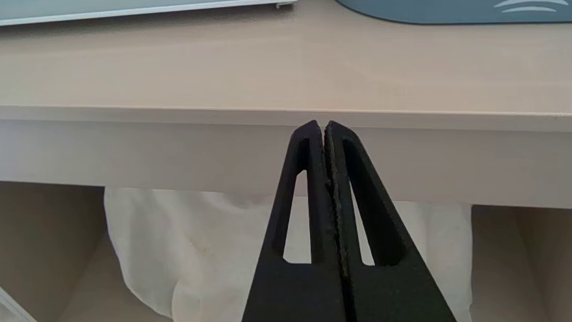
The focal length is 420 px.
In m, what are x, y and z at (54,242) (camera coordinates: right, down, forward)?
(-0.387, 0.136, 0.708)

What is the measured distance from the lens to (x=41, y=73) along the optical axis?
0.351 m

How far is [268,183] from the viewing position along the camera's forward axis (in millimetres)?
357

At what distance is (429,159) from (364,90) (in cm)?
7.1

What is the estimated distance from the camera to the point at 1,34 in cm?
40.7

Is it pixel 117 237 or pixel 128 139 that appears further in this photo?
pixel 117 237

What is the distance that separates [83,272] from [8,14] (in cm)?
53.0

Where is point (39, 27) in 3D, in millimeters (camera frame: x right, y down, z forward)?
(-240, -130, 410)

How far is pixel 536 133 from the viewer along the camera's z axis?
283mm

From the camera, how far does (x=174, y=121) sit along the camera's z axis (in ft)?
1.024

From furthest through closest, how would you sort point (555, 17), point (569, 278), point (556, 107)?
point (569, 278) → point (555, 17) → point (556, 107)

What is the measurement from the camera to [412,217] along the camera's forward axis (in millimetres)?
495

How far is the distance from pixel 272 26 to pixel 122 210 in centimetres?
34.4

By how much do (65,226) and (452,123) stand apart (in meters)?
0.680

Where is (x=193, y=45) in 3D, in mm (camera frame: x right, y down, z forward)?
(-80, -100, 365)

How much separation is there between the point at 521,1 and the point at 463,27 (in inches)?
1.84

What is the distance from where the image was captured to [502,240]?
2.478 ft

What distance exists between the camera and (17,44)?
0.389 metres

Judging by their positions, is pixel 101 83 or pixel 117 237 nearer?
pixel 101 83

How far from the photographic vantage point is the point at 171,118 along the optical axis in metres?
0.311

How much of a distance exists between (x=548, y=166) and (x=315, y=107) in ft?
0.576

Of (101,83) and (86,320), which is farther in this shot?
(86,320)

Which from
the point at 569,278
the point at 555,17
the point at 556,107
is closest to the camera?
the point at 556,107
